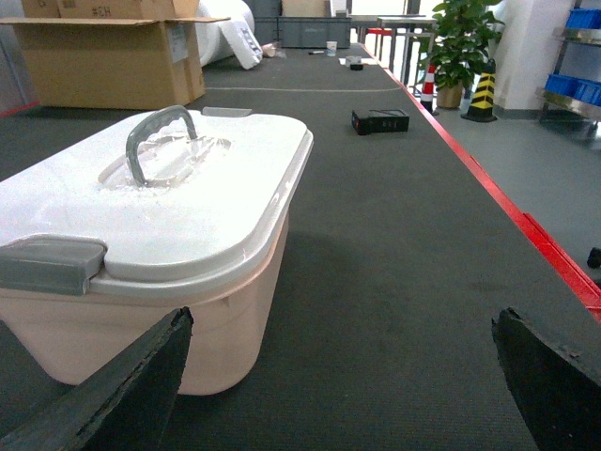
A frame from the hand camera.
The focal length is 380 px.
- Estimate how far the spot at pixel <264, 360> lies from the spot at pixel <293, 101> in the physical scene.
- approx. 111.5 centimetres
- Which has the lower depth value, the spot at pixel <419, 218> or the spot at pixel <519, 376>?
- the spot at pixel <519, 376>
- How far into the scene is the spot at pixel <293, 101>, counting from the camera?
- approx. 130.8 centimetres
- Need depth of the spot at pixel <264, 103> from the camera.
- approx. 126.1 centimetres
